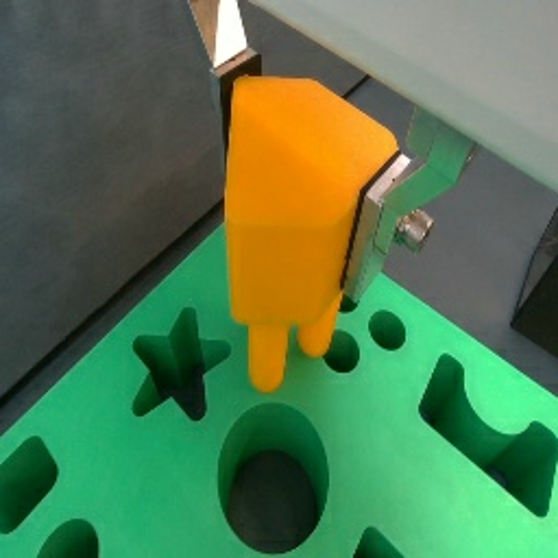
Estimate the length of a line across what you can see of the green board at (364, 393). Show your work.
Real span: about 26.5 cm
Endpoints: (49, 393), (548, 393)
Span in pixels = 548 - 49 = 499 px
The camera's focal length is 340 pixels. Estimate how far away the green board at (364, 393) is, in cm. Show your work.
Depth = focal length * real span / span in pixels = 340 * 26.5 / 499 = 18.1 cm
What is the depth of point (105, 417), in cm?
17.1
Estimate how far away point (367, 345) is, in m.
0.196
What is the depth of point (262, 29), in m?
0.367
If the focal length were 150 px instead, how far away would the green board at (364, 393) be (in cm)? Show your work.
Depth = focal length * real span / span in pixels = 150 * 26.5 / 499 = 8.0 cm
